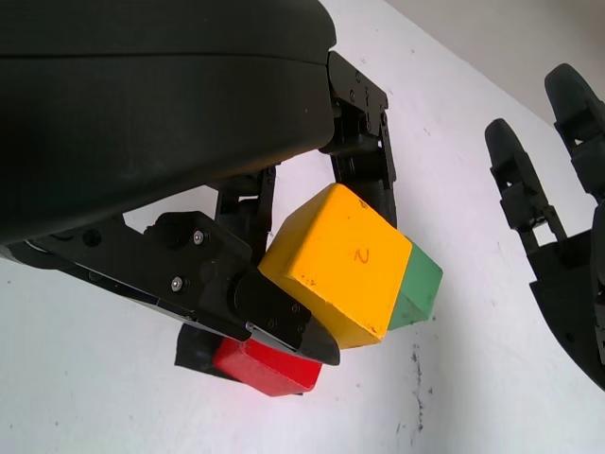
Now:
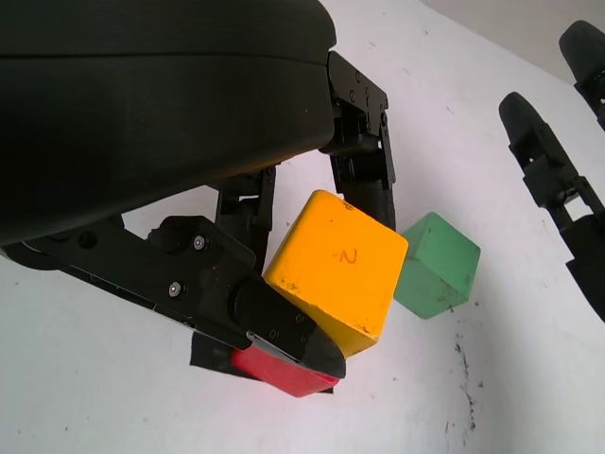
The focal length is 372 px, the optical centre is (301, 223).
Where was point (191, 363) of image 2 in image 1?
[176, 364]
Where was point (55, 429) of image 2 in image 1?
[44, 424]
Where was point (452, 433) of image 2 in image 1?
[402, 434]
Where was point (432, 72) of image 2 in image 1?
[416, 93]
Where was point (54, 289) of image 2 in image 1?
[47, 288]
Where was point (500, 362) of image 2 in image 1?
[449, 372]
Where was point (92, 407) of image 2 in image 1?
[80, 403]
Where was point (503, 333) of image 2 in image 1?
[454, 345]
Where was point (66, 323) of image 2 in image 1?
[58, 321]
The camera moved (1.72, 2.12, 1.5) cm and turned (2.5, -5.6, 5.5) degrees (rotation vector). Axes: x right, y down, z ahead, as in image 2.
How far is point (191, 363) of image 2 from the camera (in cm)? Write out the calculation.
Match in image 1: (176, 364)
Lens distortion: small
Corrected for the turn = (176, 364) rotated by (-2.5, 5.6, -5.5) degrees = (228, 389)
Disparity in x = 228 − 191 = 37 px
Pixels from centre = 228 − 301 = -73 px
Depth = (focal length × move right − pixels from centre × move ahead) / disparity = (372 × 1.72 − (-73) × 1.5) / 37 = (639.84 − (-109.5)) / 37 = 749.34 / 37 = 20.3 cm
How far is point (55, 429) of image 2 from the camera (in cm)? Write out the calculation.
Match in image 1: (44, 424)
Lens distortion: small
Corrected for the turn = (44, 424) rotated by (-2.5, 5.6, -5.5) degrees = (109, 455)
Disparity in x = 109 − 55 = 54 px
Pixels from centre = 109 − 301 = -192 px
Depth = (focal length × move right − pixels from centre × move ahead) / disparity = (372 × 1.72 − (-192) × 1.5) / 54 = (639.84 − (-288)) / 54 = 927.84 / 54 = 17.2 cm
